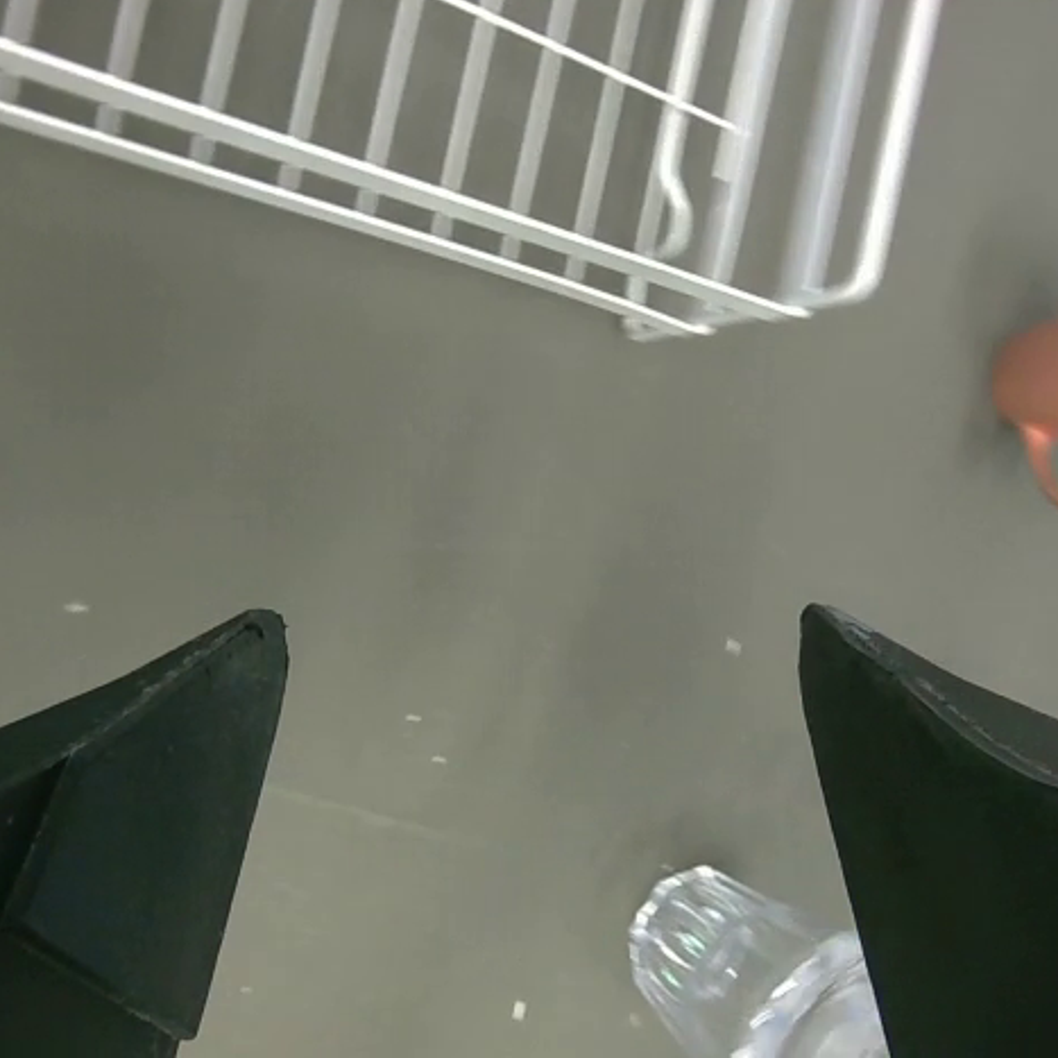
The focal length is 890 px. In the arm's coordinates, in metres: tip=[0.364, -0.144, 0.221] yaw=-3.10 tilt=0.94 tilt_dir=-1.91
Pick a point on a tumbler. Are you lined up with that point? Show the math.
Tumbler: at (748, 968)
Spot straight below the gripper: (301, 555)
Offset right in the picture ≈ 0.183 m
Offset up in the picture ≈ -0.184 m
Picture right, in the arm's axes = (cos(yaw), sin(yaw)) = (cos(-3.10), sin(-3.10)) = (-0.999, -0.042)
Picture up, in the arm's axes = (-sin(yaw), cos(yaw)) = (0.042, -0.999)
Move = offset right × picture right + offset up × picture up = 0.183 × (-0.999, -0.042) + (-0.184) × (0.042, -0.999) = (-0.191, 0.176) m
New position = tip + move = (0.364, -0.144) + (-0.191, 0.176) = (0.173, 0.032) m
Distance to move = √((-0.191)² + 0.176²) = 0.260 m
Lined up (within 0.02 m)? 0.260 ≥ 0.02, so no
